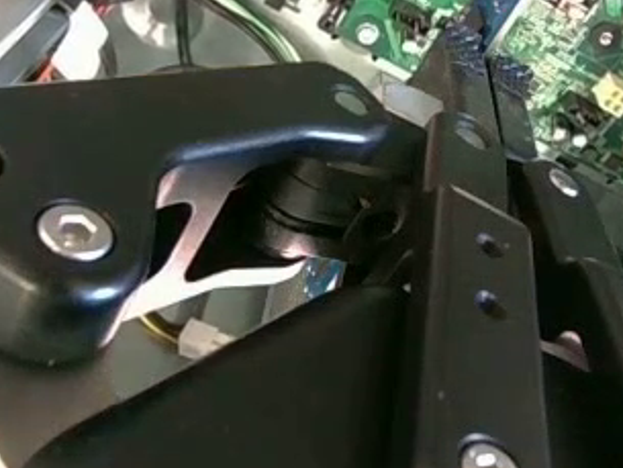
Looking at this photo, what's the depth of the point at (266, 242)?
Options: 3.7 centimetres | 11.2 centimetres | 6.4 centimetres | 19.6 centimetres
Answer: 11.2 centimetres
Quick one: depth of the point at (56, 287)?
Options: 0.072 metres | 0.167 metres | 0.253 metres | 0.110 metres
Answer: 0.072 metres
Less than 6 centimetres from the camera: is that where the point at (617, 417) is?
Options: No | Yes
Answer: No
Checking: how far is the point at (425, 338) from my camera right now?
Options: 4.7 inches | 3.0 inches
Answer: 3.0 inches
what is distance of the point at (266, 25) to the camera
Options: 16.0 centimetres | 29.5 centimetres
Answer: 29.5 centimetres
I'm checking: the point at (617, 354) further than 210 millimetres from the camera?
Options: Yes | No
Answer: No
